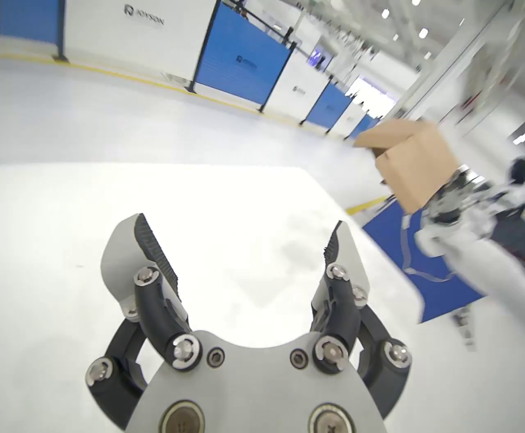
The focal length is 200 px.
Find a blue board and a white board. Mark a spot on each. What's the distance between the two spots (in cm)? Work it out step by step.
Blue board: pixel (243, 62), depth ~ 275.2 cm
White board: pixel (159, 35), depth ~ 201.4 cm
Offset in the image plane ~ 92.1 cm
Depth offset = 275.2 - 201.4 = 73.8 cm
Straight-line distance = sqrt(offset in the image plane**2 + depth offset**2) = sqrt(92.1**2 + 73.8**2) = 118.0 cm
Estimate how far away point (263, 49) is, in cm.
274.9
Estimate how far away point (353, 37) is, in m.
5.35
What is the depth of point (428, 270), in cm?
95.9
